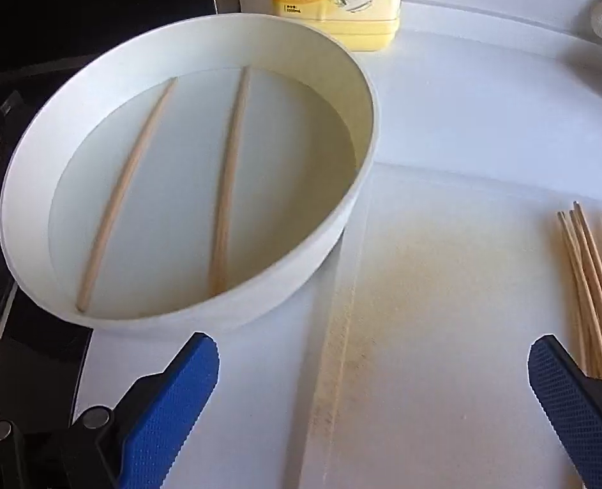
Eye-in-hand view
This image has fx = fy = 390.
1. Camera-wise, the spot at pixel column 365, row 18 or the spot at pixel column 350, row 242, which is closer?
the spot at pixel column 350, row 242
2. Camera-to-spot at pixel column 408, row 345 range?
223 mm
3. Now find how far the spot at pixel column 365, row 18 is from the spot at pixel column 528, row 255.
281 mm
4. Let me know the depth of the spot at pixel column 489, row 203.
267 mm
5. Check whether the distance from the camera to the spot at pixel column 197, row 197 exceeds 600 mm.
no
